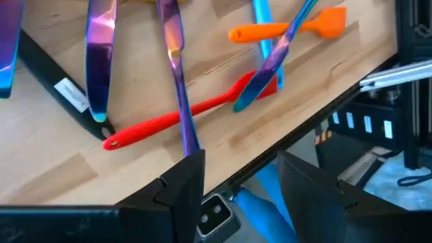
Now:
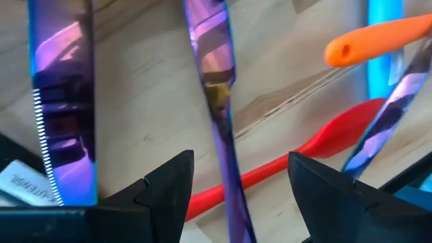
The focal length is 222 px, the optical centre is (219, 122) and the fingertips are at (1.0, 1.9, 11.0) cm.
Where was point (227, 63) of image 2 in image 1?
[179, 38]
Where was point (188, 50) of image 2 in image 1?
[158, 31]
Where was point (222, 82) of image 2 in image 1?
[177, 47]
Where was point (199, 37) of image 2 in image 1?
[165, 22]
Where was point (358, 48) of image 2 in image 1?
[246, 34]
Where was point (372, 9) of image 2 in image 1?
[258, 19]
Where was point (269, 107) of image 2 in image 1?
[206, 69]
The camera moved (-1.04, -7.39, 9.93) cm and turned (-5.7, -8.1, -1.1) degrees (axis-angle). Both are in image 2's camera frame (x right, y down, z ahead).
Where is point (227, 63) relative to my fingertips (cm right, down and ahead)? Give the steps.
Match in image 1: (179, 38)
Lens distortion: small
Corrected for the turn = (179, 38) rotated by (5.7, 8.1, 1.1) degrees = (212, 13)
Shift in y = 13 - 63 = -50 px
Pixels from centre = 13 - 122 = -109 px
Depth = (focal length × move down - pixels from centre × move ahead) / shift = (222 × (-7.39) - (-109) × 9.93) / (-50) = (-1640.58 - (-1082.37)) / (-50) = -558.21 / (-50) = 11.2 cm
Right of the camera = (x - centre x) × depth / focal length = (227 - 219) × 11.2 / 222 = 0.4 cm
Down from the camera = (y - centre y) × depth / focal length = (63 - 122) × 11.2 / 222 = -3.0 cm
Offset = (right, down, depth) - fingertips = (0.4, -3.0, 11.2) - (1.0, 1.9, 11.0) = (-0.6, -4.9, 0.2) cm
If I closed now, would that point be between the fingertips? no
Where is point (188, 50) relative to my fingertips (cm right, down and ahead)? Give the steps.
Match in image 1: (158, 31)
Lens distortion: small
Corrected for the turn = (158, 31) rotated by (5.7, 8.1, 1.1) degrees = (191, 6)
Shift in y = 6 - 50 = -44 px
Pixels from centre = 6 - 122 = -116 px
Depth = (focal length × move down - pixels from centre × move ahead) / shift = (222 × (-7.39) - (-116) × 9.93) / (-44) = (-1640.58 - (-1151.88)) / (-44) = -488.7 / (-44) = 11.1 cm
Right of the camera = (x - centre x) × depth / focal length = (188 - 219) × 11.1 / 222 = -1.5 cm
Down from the camera = (y - centre y) × depth / focal length = (50 - 122) × 11.1 / 222 = -3.6 cm
Offset = (right, down, depth) - fingertips = (-1.5, -3.6, 11.1) - (1.0, 1.9, 11.0) = (-2.5, -5.5, 0.1) cm
If I closed now, would that point be between the fingertips? no
